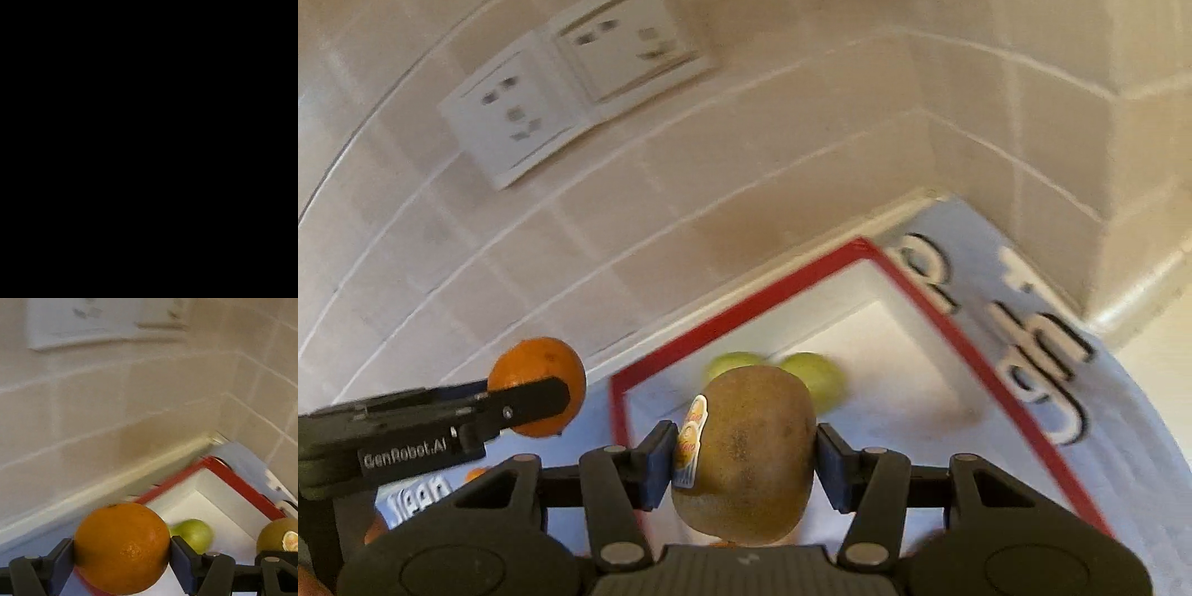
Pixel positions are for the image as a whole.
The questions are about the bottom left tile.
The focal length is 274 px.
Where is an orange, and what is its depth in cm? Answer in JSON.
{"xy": [122, 547], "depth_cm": 13.0}
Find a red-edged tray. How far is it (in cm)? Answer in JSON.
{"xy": [238, 480], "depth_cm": 33.1}
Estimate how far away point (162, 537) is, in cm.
13.8
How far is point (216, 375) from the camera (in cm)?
35.8
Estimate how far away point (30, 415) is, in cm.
21.8
